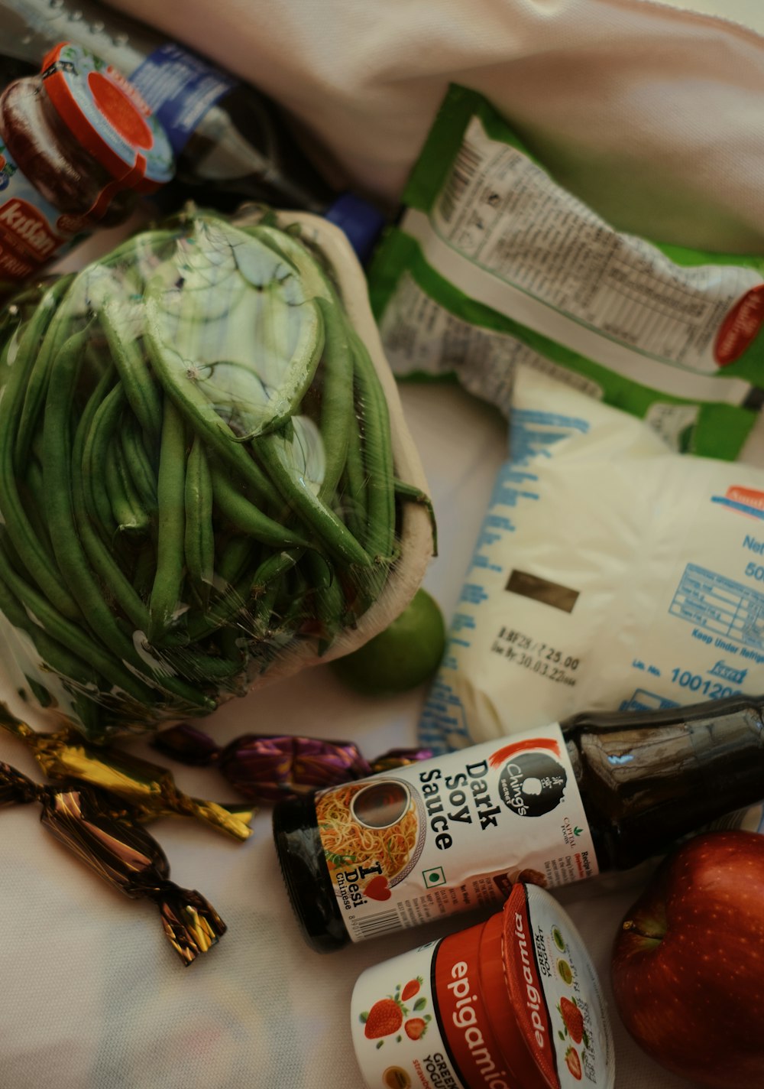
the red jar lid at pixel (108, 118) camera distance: 0.39 meters
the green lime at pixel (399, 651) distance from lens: 0.44 meters
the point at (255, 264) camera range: 0.40 meters
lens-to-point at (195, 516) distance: 0.36 meters
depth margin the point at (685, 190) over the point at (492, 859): 0.06 meters
